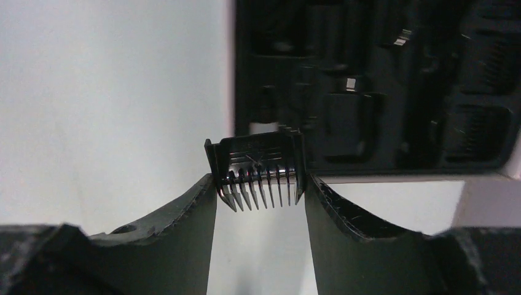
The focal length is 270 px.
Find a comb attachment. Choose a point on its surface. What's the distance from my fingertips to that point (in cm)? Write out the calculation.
Where the fingertips would meet: at (261, 179), depth ≈ 14.9 cm
Comb attachment: at (257, 160), depth ≈ 13.6 cm
Ahead = object depth - fingertip depth = 13.6 - 14.9 = -1.3 cm
Right of the fingertips ≈ -0.2 cm
Down from the fingertips ≈ -1.1 cm
Distance = √(ahead² + right² + down²) = √((-1.3)² + (-0.2)² + (-1.1)²) = 1.7 cm
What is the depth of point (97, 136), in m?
0.253
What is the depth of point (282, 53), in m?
0.201
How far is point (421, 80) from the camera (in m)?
0.247
